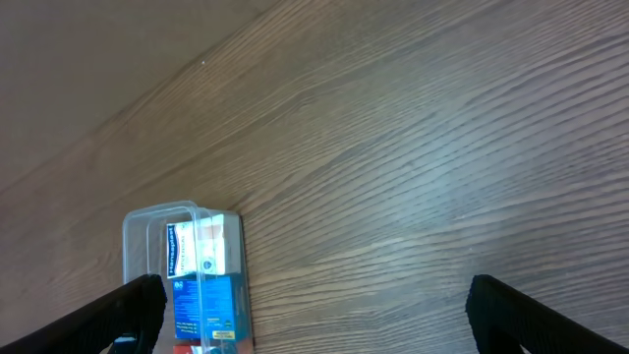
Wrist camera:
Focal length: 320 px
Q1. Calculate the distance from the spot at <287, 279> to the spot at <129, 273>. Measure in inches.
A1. 8.1 in.

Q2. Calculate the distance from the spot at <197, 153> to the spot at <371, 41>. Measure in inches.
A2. 12.3 in.

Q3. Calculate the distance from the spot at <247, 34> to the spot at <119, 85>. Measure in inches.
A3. 9.7 in.

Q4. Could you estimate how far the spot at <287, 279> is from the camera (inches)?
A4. 16.6 in.

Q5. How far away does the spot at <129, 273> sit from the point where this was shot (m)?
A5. 0.411 m.

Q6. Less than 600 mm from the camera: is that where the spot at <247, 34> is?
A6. Yes.

